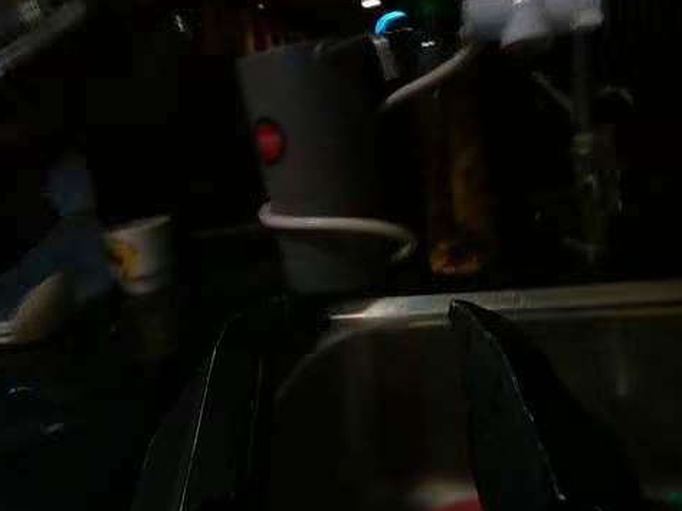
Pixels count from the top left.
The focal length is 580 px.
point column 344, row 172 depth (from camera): 52.4 centimetres
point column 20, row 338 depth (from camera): 53.7 centimetres
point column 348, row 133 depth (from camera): 52.2 centimetres
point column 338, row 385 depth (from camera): 49.9 centimetres
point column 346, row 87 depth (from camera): 51.5 centimetres
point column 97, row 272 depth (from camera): 65.1 centimetres
